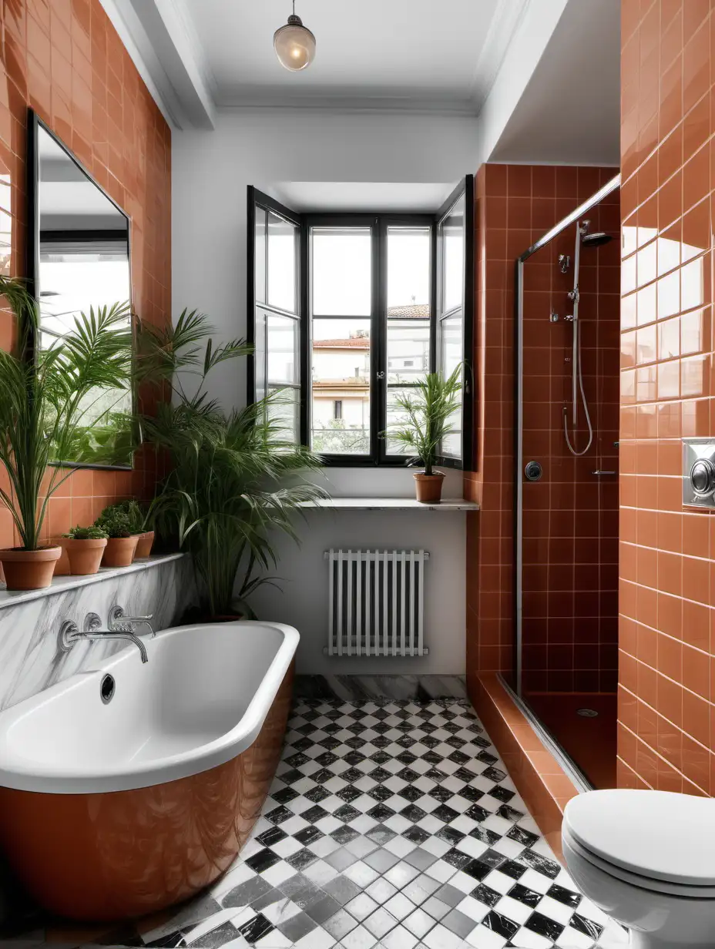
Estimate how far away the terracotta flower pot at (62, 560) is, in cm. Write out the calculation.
Opposite edges: (59, 536), (62, 575)
Real size ≈ 12.0 cm
Size in the image = √((62 - 59)² + (575 - 536)²) = 39 px
Focal length ≈ 590 px
Depth = focal length × real size / size in the image = 590 × 12.0 / 39 = 181.5 cm
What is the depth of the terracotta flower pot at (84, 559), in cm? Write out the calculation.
Opposite edges: (62, 539), (107, 539)
Real size ≈ 13.3 cm
Size in the image = 107 - 62 = 45 px
Depth = focal length × real size / size in the image = 590 × 13.3 / 45 = 174.4 cm
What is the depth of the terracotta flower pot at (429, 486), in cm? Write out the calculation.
Opposite edges: (434, 471), (433, 504)
Real size ≈ 16.1 cm
Size in the image = √((434 - 433)² + (504 - 471)²) = 33 px
Depth = focal length × real size / size in the image = 590 × 16.1 / 33 = 287.8 cm
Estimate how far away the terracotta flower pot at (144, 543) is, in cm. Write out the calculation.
Opposite edges: (148, 531), (140, 559)
Real size ≈ 11.1 cm
Size in the image = √((148 - 140)² + (559 - 531)²) = 29 px
Depth = focal length × real size / size in the image = 590 × 11.1 / 29 = 225.8 cm
